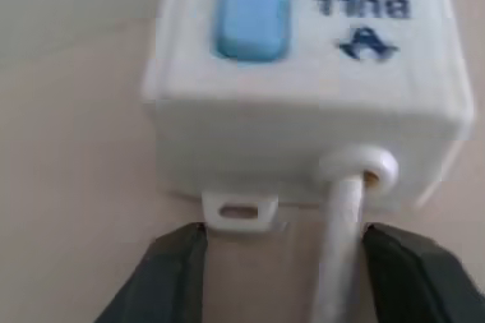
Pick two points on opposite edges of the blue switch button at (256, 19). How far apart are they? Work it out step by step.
True span ≈ 1.3 cm
Edges: (216, 18), (289, 21)
Span in pixels = √((289 − 216)² + (21 − 18)²) = 73 px
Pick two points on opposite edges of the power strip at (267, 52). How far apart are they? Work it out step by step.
True span ≈ 5.4 cm
Edges: (151, 52), (462, 52)
Span in pixels = 462 − 151 = 311 px
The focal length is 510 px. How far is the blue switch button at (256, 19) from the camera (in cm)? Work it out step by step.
Distance from the camera = focal length × true span / span in pixels = 510 × 1.3 / 73 = 9.1 cm
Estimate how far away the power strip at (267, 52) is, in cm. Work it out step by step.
Distance from the camera = focal length × true span / span in pixels = 510 × 5.4 / 311 = 8.9 cm
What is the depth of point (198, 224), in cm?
10.5
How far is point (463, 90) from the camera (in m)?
0.082
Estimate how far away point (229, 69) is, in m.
0.083
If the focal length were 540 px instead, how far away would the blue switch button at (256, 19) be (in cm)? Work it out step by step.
Distance from the camera = focal length × true span / span in pixels = 540 × 1.3 / 73 = 9.6 cm
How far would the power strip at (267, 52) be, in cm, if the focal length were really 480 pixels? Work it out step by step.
Distance from the camera = focal length × true span / span in pixels = 480 × 5.4 / 311 = 8.3 cm
